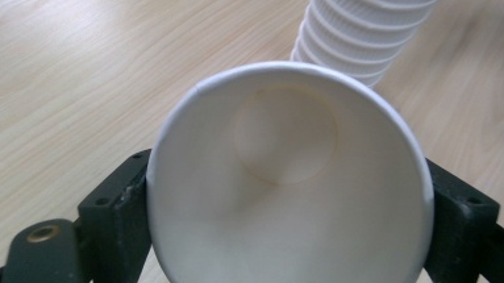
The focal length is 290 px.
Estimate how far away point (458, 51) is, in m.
0.31
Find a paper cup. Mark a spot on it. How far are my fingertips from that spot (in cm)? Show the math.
Where the fingertips would meet: pixel (269, 163), depth: about 11.4 cm
Paper cup: pixel (249, 236), depth: about 10.4 cm
Forward = object depth - fingertip depth = 10.4 - 11.4 = -1.0 cm
Right of the fingertips: about -0.8 cm
Down from the fingertips: about 2.6 cm
Straight-line distance = sqrt(forward^2 + right^2 + down^2) = sqrt((-1.0)^2 + (-0.8)^2 + 2.6^2) = 2.9 cm
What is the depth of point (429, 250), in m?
0.07
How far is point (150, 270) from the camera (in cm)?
18.4
